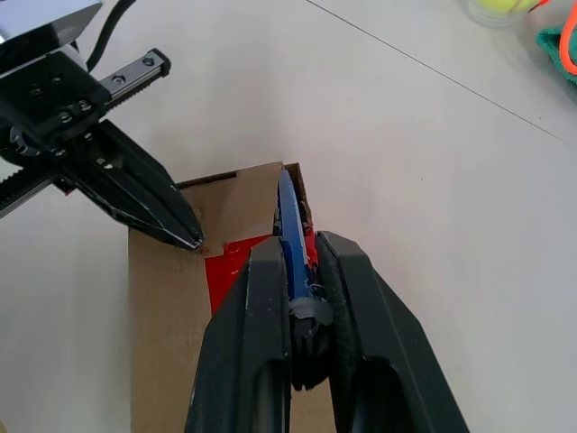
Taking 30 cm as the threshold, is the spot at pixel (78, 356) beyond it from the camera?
Nope.
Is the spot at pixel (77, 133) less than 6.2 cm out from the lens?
Nope.
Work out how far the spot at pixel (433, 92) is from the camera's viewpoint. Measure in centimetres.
29.4
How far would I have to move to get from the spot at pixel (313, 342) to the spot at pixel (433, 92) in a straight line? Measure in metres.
0.287
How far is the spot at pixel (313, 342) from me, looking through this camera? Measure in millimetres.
67
